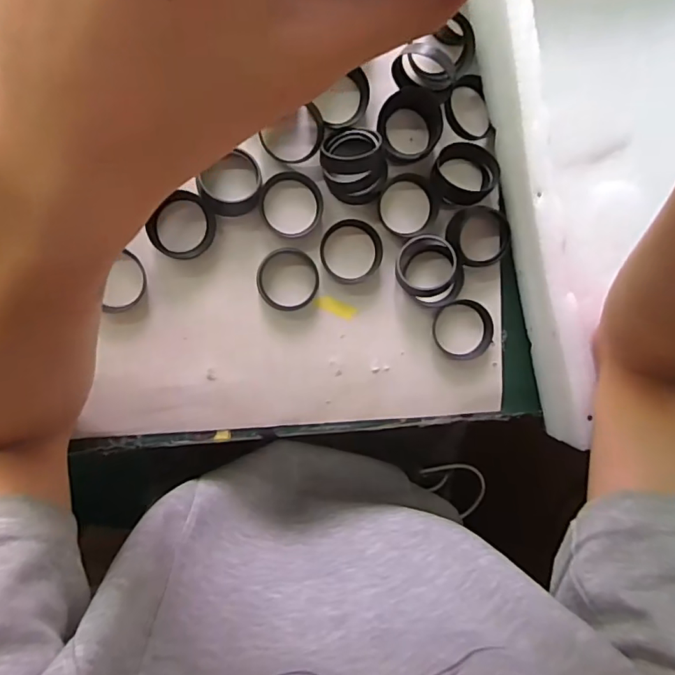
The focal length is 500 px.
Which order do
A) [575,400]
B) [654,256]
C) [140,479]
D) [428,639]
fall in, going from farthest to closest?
1. [140,479]
2. [575,400]
3. [428,639]
4. [654,256]

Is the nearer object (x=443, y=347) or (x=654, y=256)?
(x=654, y=256)

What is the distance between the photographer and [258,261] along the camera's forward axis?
352mm

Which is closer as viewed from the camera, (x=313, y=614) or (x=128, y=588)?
(x=128, y=588)

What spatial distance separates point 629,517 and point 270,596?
0.242 metres

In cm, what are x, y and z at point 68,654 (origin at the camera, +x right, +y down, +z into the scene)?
(-12.0, 14.1, 22.5)

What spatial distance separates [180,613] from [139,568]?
0.170 feet

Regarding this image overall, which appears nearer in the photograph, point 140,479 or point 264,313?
point 264,313

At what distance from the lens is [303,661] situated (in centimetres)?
32.0

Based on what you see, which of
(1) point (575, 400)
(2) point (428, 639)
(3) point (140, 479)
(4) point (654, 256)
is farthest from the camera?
(3) point (140, 479)

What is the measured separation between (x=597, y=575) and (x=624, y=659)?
46 millimetres

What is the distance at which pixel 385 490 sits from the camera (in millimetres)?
480

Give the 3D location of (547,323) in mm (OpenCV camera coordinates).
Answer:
(145, -10, 349)

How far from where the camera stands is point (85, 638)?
9.13 inches

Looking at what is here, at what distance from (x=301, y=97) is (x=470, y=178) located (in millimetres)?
270

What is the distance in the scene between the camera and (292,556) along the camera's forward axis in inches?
15.69

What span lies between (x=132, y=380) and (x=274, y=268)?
12.6 cm

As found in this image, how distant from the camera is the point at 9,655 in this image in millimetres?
217

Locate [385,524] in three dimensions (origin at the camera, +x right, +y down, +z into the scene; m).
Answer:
(0.039, 0.149, 0.403)

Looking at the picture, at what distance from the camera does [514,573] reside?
31.1 cm

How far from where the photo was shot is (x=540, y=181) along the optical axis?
32.6 cm

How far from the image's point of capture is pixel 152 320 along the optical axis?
1.144 ft

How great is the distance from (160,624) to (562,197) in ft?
1.204
